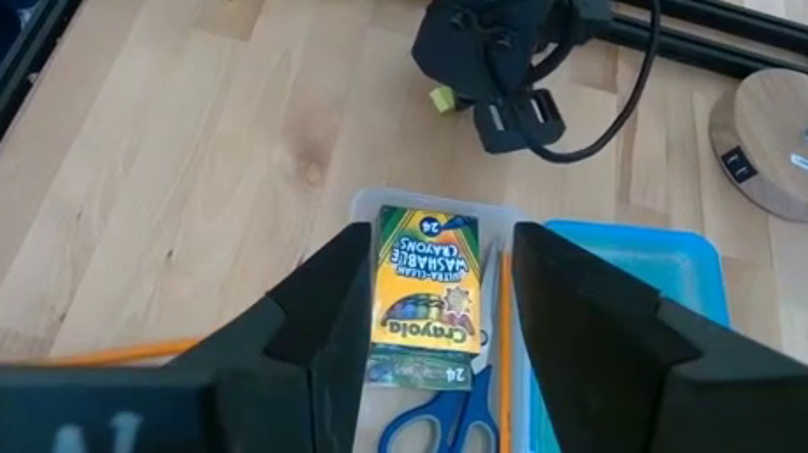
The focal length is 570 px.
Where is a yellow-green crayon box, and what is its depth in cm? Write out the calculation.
Position in the image: (429, 271)
Opposite edges: (425, 347), (433, 211)
Span in pixels = √((433 − 425)² + (347 − 211)²) = 136 px
True span ≈ 9.6 cm
Distance = focal length × true span / span in pixels = 570 × 9.6 / 136 = 40.2 cm
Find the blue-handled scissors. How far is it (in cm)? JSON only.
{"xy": [457, 411], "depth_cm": 37.4}
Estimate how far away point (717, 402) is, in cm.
5.2
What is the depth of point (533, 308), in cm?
9.4
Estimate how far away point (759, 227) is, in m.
0.48
